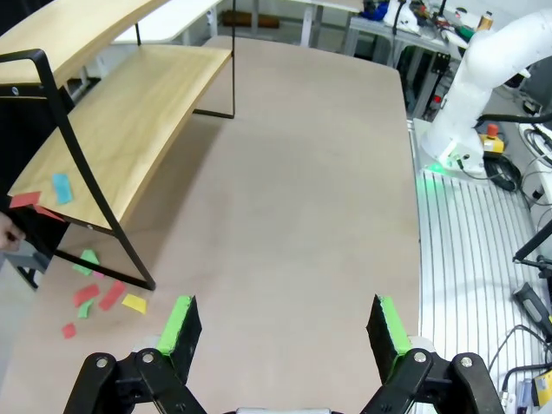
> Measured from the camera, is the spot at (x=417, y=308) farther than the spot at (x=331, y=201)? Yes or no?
No
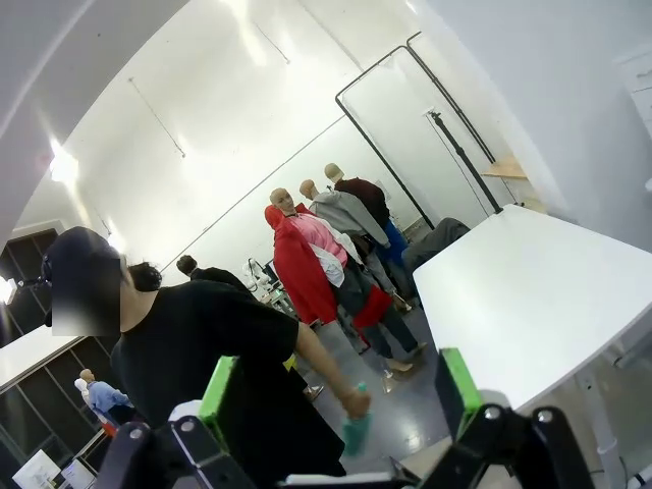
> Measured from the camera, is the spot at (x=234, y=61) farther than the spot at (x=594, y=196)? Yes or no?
Yes
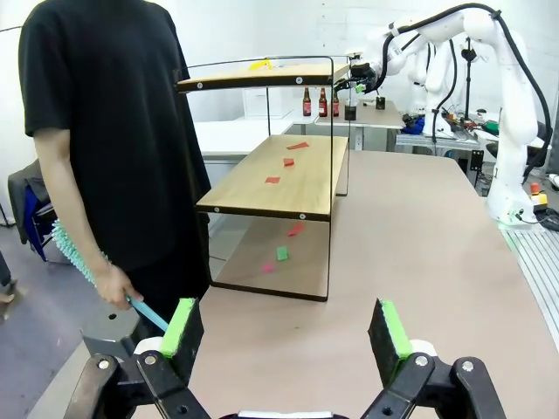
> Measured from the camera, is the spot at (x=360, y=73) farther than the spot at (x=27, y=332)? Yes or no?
No
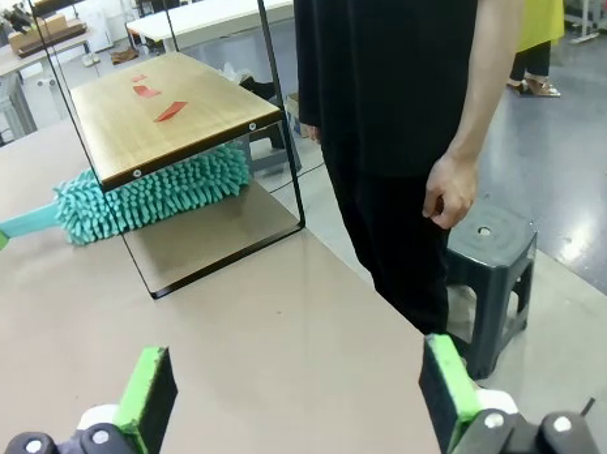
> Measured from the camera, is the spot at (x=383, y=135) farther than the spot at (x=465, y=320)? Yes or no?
No
